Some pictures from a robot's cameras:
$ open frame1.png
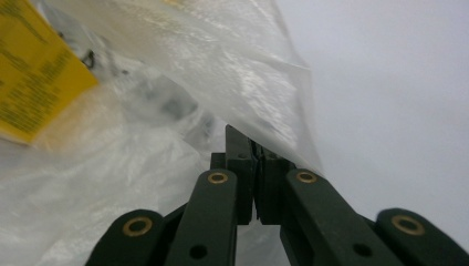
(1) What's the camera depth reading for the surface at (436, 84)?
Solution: 14.3 cm.
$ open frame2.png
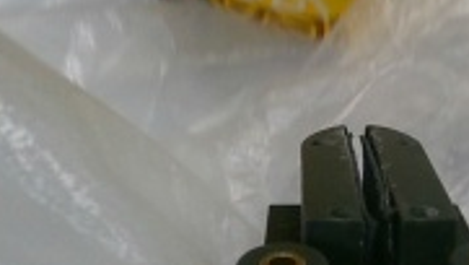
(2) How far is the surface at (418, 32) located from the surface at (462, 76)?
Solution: 1.9 cm.
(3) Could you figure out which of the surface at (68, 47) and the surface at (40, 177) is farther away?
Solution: The surface at (68, 47).
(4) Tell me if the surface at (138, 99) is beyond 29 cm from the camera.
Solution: No.
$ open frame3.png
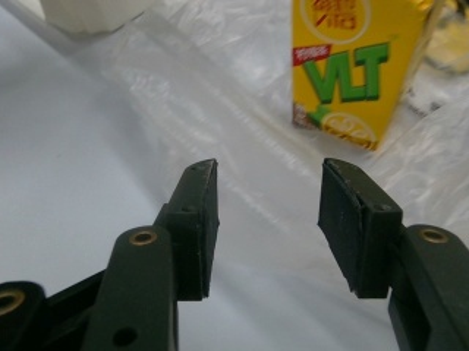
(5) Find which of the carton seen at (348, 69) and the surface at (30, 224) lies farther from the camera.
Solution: The surface at (30, 224).
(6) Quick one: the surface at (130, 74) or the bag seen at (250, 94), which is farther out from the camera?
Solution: The surface at (130, 74).
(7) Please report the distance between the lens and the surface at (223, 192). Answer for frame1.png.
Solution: 6.6 cm.
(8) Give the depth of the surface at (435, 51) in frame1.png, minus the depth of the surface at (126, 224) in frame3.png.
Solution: -5.9 cm.
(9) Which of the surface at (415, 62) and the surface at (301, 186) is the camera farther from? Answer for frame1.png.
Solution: The surface at (415, 62).
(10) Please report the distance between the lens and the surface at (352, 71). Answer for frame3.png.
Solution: 16.7 cm.
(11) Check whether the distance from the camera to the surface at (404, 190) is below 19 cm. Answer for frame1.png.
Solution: Yes.
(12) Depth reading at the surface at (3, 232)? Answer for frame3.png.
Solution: 22.7 cm.
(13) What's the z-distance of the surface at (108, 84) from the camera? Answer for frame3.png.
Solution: 29.4 cm.
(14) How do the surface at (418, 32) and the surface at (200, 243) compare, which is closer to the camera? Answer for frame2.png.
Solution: The surface at (200, 243).
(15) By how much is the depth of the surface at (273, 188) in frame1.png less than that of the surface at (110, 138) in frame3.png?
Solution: 17.8 cm.
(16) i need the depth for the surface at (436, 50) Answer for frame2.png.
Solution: 13.4 cm.
